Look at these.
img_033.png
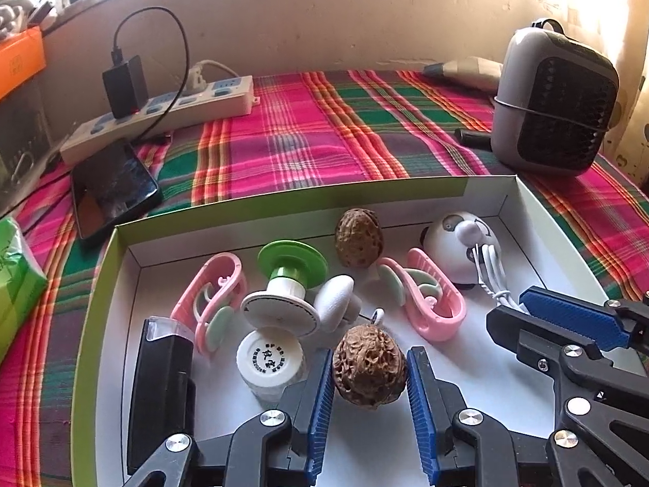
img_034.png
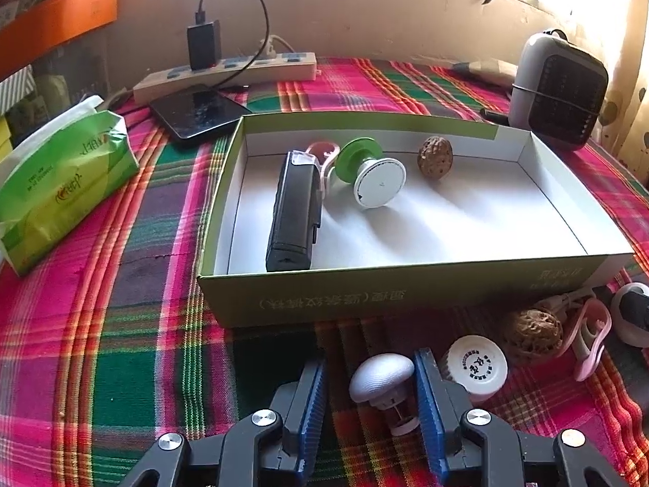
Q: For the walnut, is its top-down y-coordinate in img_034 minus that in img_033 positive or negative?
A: negative
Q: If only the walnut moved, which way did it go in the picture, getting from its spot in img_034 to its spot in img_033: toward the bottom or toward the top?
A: toward the bottom
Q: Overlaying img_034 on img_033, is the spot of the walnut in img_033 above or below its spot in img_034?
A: below
